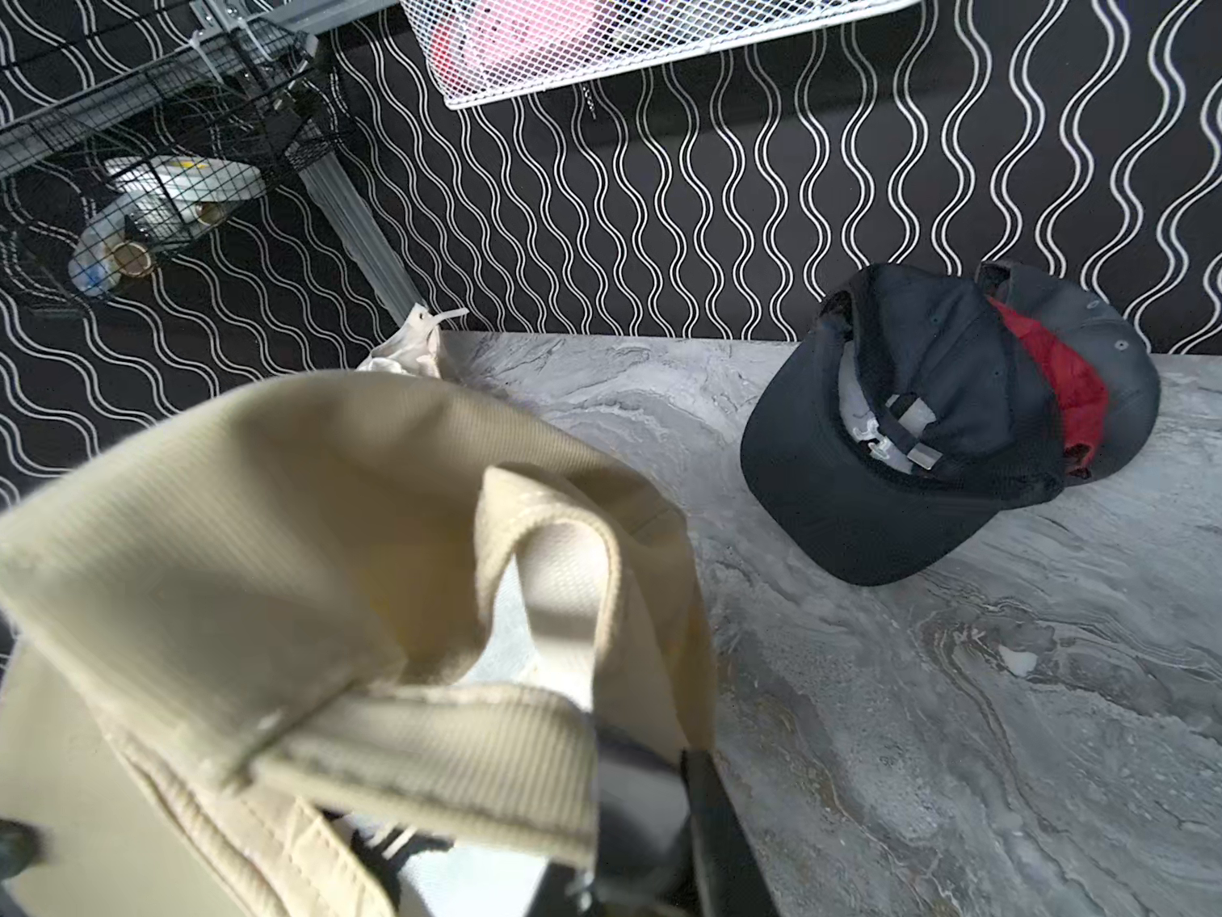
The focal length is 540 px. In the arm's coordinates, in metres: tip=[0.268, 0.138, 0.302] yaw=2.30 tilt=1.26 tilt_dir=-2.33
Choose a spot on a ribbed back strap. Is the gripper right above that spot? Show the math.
Ribbed back strap: at (441, 748)
Going straight down, the gripper lands: below the image
Offset right in the image ≈ -0.031 m
Offset up in the image ≈ 0.001 m
Image right, in the arm's axes = (cos(yaw), sin(yaw)) = (cos(2.30), sin(2.30)) = (-0.666, 0.746)
Image up, in the arm's axes = (-sin(yaw), cos(yaw)) = (-0.746, -0.666)
Move = offset right × image right + offset up × image up = -0.031 × (-0.666, 0.746) + 0.001 × (-0.746, -0.666) = (0.020, -0.024) m
New position = tip + move = (0.268, 0.138) + (0.020, -0.024) = (0.288, 0.114) m
Distance to move = √(0.020² + (-0.024)²) = 0.031 m
Lined up (within 0.02 m)? 0.031 ≥ 0.02, so no
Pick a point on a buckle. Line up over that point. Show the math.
Buckle: at (634, 806)
Going straight down, the gripper lands: below the image
Offset right in the image ≈ 0.002 m
Offset up in the image ≈ -0.008 m, ignoring height (the point only appears above the landing spot because of the viewpoint)
Image right, in the arm's axes = (cos(yaw), sin(yaw)) = (cos(2.30), sin(2.30)) = (-0.666, 0.746)
Image up, in the arm's axes = (-sin(yaw), cos(yaw)) = (-0.746, -0.666)
Move = offset right × image right + offset up × image up = 0.002 × (-0.666, 0.746) + (-0.008) × (-0.746, -0.666) = (0.005, 0.007) m
New position = tip + move = (0.268, 0.138) + (0.005, 0.007) = (0.273, 0.145) m
Distance to move = √(0.005² + 0.007²) = 0.009 m
Lined up to begin with (within 0.02 m)? 0.009 < 0.02, so yes
